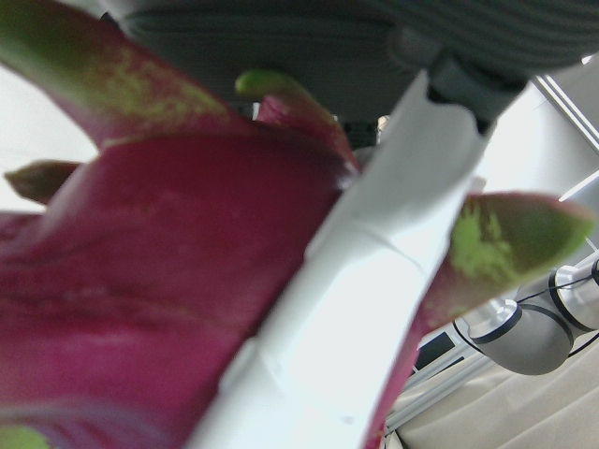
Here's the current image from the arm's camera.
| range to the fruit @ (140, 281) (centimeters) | 7 |
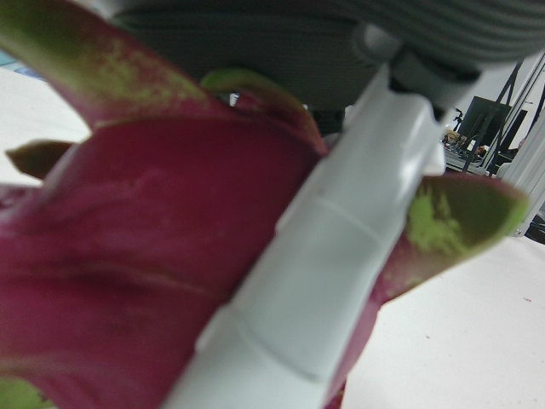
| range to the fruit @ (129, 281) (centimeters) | 7 |
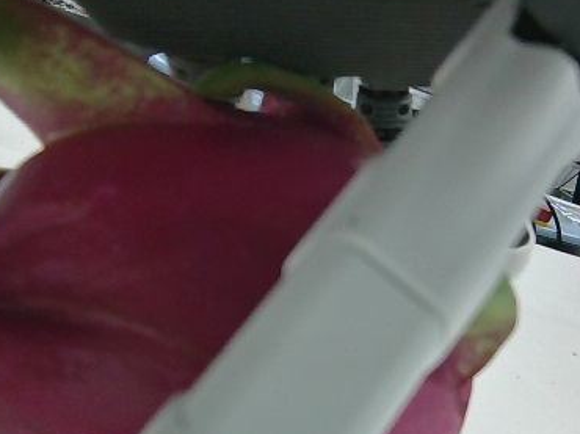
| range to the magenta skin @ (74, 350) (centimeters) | 8 |
